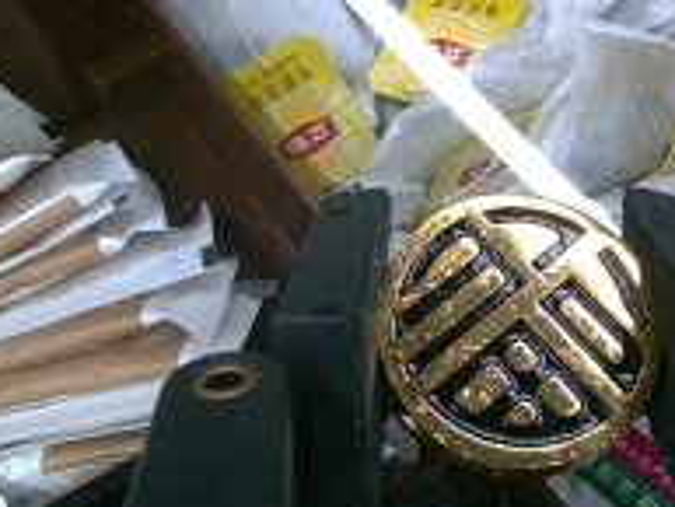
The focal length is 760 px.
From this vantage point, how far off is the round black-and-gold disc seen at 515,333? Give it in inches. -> 3.2 inches, roughly.
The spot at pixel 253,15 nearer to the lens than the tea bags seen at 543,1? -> nope
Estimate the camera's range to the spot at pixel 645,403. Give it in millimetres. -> The spot at pixel 645,403 sits about 77 millimetres away.
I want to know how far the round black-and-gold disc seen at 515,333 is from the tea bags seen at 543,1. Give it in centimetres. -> Around 8.7 centimetres.
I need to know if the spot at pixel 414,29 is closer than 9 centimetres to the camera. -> nope
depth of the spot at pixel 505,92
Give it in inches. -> I'd estimate 5.4 inches.
